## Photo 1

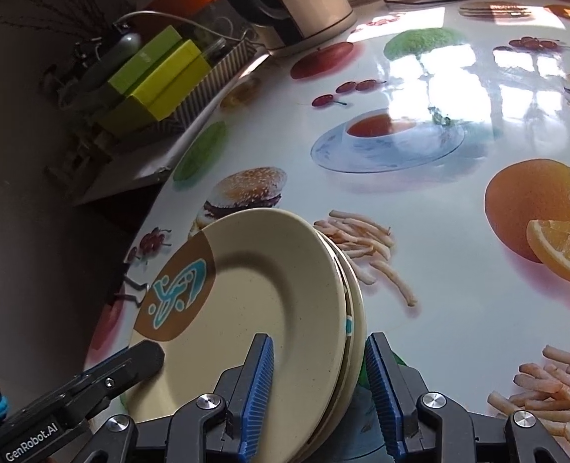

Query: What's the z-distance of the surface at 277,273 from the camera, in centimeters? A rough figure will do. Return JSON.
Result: {"value_cm": 14}
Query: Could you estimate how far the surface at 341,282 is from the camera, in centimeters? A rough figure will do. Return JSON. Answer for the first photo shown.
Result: {"value_cm": 11}
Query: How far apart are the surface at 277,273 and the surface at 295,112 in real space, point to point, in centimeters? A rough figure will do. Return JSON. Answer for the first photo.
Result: {"value_cm": 19}
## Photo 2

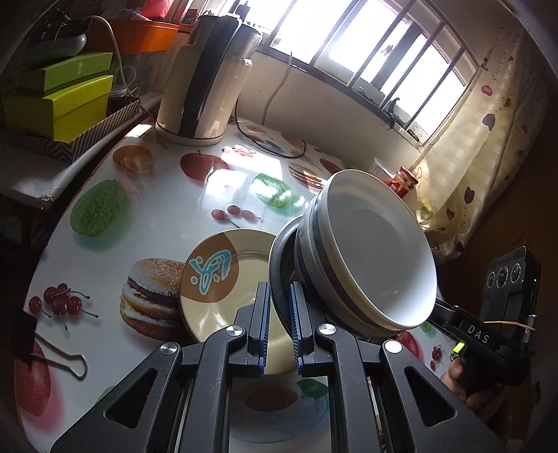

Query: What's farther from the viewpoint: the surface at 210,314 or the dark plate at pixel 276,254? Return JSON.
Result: {"value": "surface at 210,314"}
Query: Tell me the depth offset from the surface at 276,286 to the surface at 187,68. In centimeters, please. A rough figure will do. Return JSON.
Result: {"value_cm": 12}
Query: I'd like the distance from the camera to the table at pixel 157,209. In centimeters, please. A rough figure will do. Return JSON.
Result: {"value_cm": 23}
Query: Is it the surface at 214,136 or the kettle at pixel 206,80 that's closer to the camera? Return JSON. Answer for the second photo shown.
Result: {"value": "kettle at pixel 206,80"}
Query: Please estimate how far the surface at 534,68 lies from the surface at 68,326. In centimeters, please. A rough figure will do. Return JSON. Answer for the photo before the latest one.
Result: {"value_cm": 127}
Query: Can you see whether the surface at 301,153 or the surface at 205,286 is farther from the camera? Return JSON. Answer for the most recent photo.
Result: {"value": "surface at 301,153"}
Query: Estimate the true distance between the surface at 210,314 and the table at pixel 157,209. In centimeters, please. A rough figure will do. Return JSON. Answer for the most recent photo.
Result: {"value_cm": 14}
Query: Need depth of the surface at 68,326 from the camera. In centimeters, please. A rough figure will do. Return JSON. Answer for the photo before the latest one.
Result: {"value_cm": 85}
